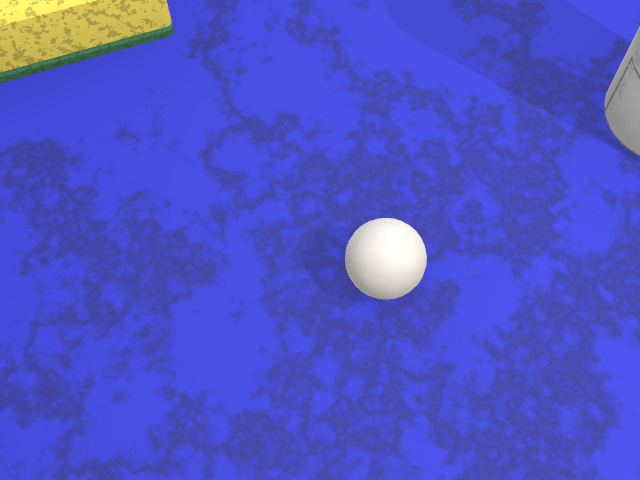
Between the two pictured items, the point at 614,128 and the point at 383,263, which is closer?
the point at 383,263

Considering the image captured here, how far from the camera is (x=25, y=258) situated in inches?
13.46

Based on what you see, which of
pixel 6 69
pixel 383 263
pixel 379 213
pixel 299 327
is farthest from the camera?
pixel 6 69

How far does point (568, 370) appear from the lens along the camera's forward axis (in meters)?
0.319

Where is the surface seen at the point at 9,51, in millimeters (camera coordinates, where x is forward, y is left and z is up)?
(365, 137, 83)

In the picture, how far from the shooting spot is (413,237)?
0.314m

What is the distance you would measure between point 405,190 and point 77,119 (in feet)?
0.493

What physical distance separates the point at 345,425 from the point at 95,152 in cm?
16.2

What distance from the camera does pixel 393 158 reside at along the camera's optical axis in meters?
0.362

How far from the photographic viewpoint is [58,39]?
1.211 feet

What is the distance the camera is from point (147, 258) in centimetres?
34.2

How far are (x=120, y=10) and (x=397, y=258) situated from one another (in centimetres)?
17.0

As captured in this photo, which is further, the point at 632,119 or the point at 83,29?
the point at 83,29

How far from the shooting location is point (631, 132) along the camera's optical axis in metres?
0.350

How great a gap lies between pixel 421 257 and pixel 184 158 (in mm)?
117

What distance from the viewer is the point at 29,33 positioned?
0.360 m

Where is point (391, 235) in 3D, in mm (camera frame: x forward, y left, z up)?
(310, -27, 2)
